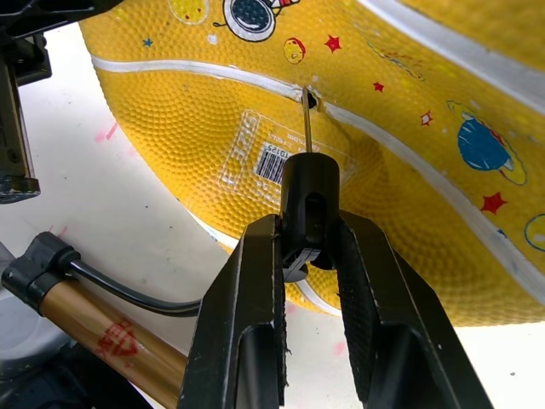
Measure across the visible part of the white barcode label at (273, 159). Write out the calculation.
Real size ≈ 1.3 cm
Endpoints: (266, 178), (279, 147)
Size in the image = √((279 − 266)² + (178 − 147)²) = 34 px
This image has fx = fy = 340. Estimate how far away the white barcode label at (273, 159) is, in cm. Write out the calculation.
Distance from the camera = focal length × real size / size in the image = 340 × 1.3 / 34 = 13.0 cm
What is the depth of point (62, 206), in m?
0.256
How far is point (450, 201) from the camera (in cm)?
8.9
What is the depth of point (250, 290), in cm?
6.7
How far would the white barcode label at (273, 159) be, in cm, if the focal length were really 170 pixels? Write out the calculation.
Distance from the camera = focal length × real size / size in the image = 170 × 1.3 / 34 = 6.5 cm
